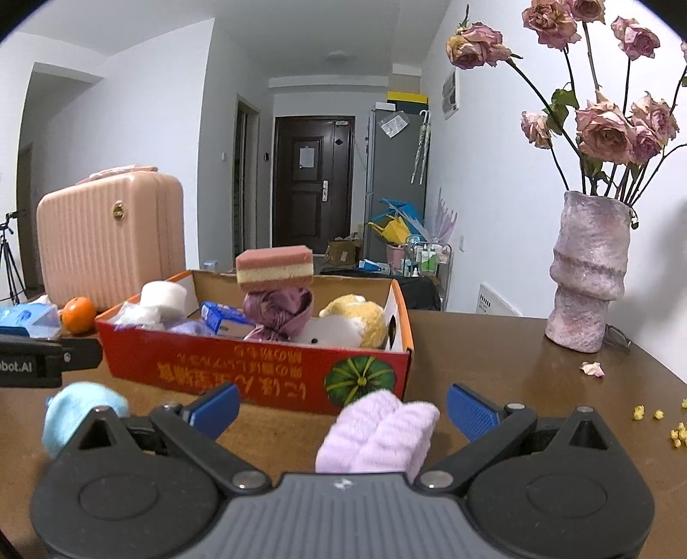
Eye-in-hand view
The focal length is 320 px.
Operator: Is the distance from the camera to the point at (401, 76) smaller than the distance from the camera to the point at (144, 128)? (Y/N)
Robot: N.
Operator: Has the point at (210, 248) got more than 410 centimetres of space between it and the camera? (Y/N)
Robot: N.
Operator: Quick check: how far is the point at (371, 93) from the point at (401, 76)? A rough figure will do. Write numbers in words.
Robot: One hundred eleven centimetres.
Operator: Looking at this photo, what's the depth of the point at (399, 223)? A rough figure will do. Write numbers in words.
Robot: Two hundred fifty-two centimetres.
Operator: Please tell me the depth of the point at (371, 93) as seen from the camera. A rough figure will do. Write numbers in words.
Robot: Three hundred eighty-five centimetres.
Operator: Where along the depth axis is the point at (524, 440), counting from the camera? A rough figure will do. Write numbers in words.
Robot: Eight centimetres.
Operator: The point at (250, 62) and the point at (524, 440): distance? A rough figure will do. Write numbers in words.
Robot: Four hundred twenty-six centimetres.
